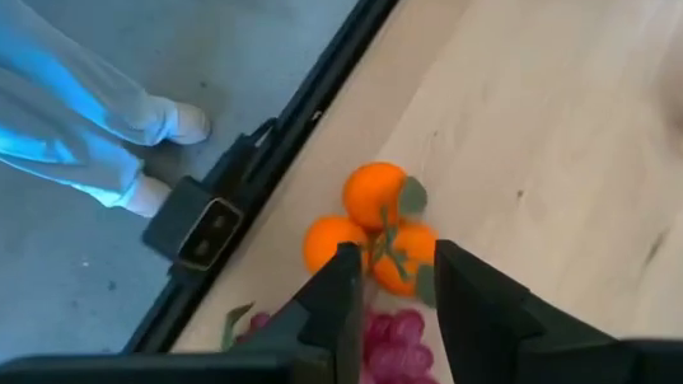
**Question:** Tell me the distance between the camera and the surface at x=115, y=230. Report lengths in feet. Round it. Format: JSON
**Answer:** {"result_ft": 4}

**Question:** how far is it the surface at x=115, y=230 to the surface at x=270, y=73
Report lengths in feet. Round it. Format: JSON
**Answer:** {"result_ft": 2}

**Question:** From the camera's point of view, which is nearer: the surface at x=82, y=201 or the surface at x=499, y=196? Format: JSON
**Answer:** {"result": "surface at x=499, y=196"}

